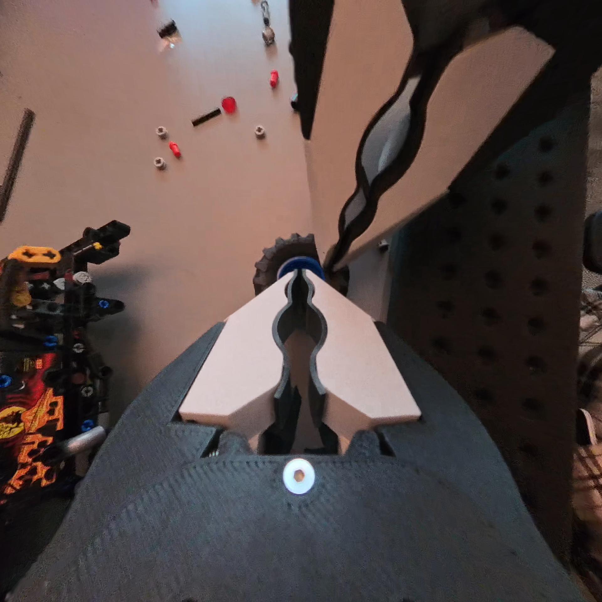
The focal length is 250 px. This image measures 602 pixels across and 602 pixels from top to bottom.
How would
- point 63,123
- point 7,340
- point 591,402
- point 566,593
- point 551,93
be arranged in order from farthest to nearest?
point 63,123 → point 591,402 → point 7,340 → point 551,93 → point 566,593

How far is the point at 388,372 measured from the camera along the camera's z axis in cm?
7.5

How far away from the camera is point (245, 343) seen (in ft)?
0.281

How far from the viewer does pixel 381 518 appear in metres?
0.044

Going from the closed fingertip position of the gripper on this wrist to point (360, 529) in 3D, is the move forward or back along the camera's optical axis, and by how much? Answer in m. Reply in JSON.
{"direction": "back", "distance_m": 0.109}

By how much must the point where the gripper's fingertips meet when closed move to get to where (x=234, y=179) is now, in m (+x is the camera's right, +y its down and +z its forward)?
(-0.049, -0.073, 0.033)

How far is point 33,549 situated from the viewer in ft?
0.350

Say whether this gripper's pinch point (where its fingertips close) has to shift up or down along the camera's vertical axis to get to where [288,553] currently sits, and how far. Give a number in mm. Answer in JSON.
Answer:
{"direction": "down", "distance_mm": 56}

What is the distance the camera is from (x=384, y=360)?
0.260 ft

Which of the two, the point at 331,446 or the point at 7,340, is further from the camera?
the point at 331,446

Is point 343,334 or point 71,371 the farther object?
point 71,371

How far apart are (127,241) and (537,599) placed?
233 millimetres

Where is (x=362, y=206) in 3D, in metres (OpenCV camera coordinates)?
(0.043, -0.066, 0.175)

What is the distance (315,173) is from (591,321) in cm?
31.7

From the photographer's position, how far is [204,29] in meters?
0.206

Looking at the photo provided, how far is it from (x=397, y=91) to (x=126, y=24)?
0.278m

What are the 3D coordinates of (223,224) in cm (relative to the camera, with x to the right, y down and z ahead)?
(-5.5, -5.5, 17.9)

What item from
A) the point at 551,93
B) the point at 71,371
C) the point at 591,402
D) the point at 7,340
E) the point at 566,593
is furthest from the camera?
the point at 591,402

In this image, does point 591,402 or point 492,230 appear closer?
point 492,230

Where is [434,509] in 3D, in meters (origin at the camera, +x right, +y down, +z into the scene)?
(0.024, 0.037, 0.045)

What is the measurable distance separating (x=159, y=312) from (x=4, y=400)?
0.272ft

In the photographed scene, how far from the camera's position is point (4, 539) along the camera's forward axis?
94 millimetres

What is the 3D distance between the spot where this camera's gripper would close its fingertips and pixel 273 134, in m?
0.116

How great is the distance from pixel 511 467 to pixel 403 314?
0.090 meters

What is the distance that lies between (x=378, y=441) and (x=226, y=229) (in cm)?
16.2

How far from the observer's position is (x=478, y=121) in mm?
81

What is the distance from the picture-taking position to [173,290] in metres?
0.175
